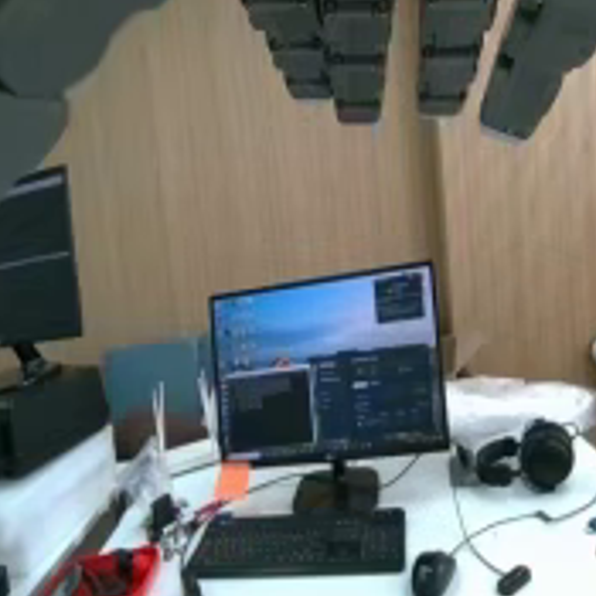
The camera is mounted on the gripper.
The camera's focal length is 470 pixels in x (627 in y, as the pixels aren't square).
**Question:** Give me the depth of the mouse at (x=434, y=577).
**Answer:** 783 mm

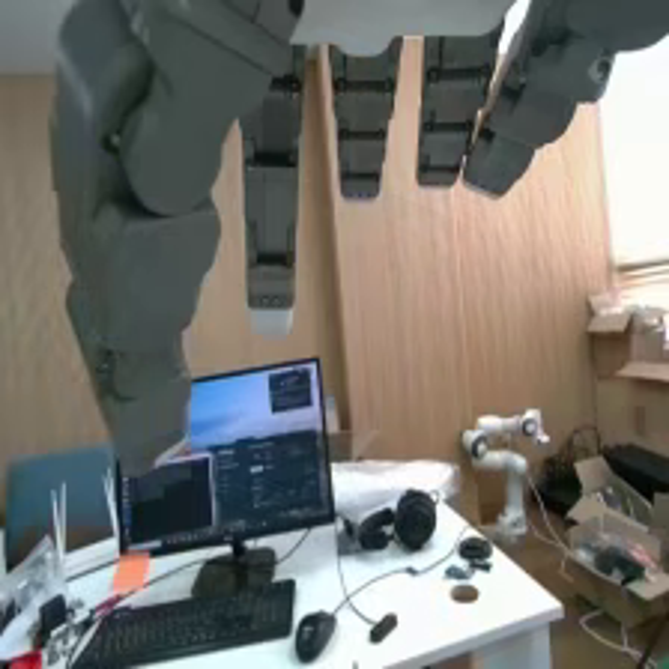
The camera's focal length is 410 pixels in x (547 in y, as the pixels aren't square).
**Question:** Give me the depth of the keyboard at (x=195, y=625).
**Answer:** 872 mm

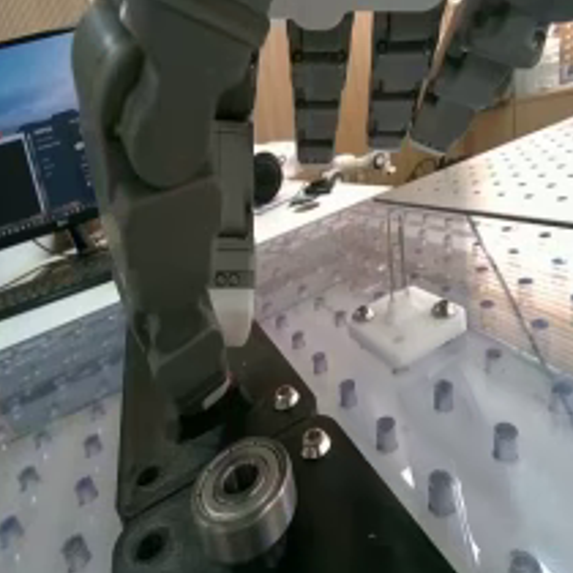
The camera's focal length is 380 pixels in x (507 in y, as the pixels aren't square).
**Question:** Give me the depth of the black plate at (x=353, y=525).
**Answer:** 88 mm

